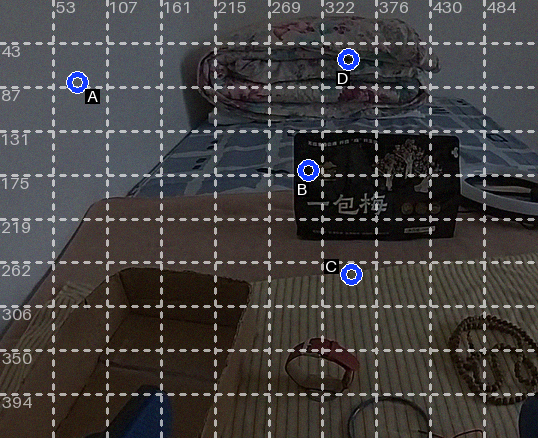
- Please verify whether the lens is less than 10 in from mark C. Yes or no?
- no
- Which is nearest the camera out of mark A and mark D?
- mark A
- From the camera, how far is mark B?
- 23.2 in
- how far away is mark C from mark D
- 36.0 in
